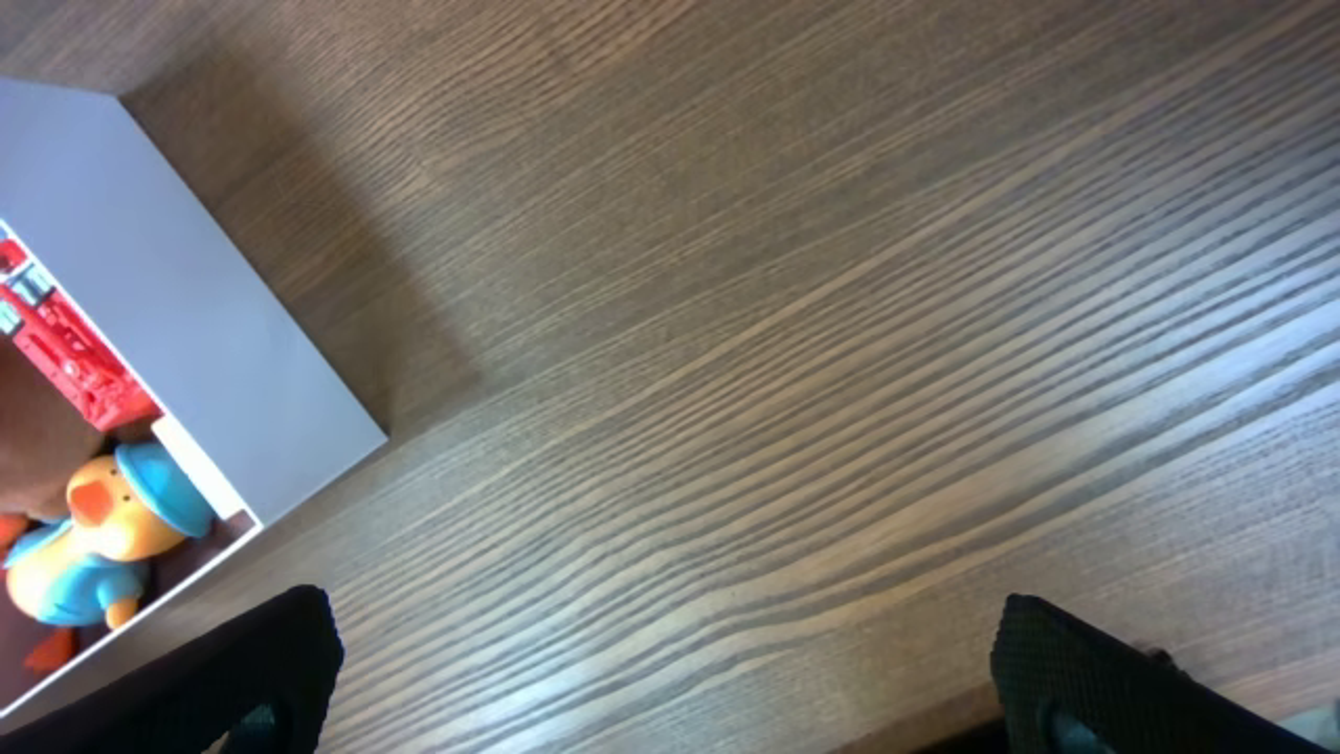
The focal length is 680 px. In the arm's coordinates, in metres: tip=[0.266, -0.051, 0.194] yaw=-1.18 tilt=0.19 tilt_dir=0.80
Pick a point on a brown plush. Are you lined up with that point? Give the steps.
Brown plush: at (49, 438)
Spot straight below the gripper: (704, 337)
Gap right in the image ≈ -0.279 m
Gap up in the image ≈ -0.042 m
Image right, in the arm's axes = (cos(yaw), sin(yaw)) = (cos(-1.18), sin(-1.18)) = (0.381, -0.925)
Image up, in the arm's axes = (-sin(yaw), cos(yaw)) = (0.925, 0.381)
Move = gap right × image right + gap up × image up = -0.279 × (0.381, -0.925) + (-0.042) × (0.925, 0.381) = (-0.145, 0.242) m
Target = tip + move = (0.266, -0.051) + (-0.145, 0.242) = (0.121, 0.191) m
Distance to move = √((-0.145)² + 0.242²) = 0.282 m
Lined up (within 0.02 m)? 0.282 ≥ 0.02, so no
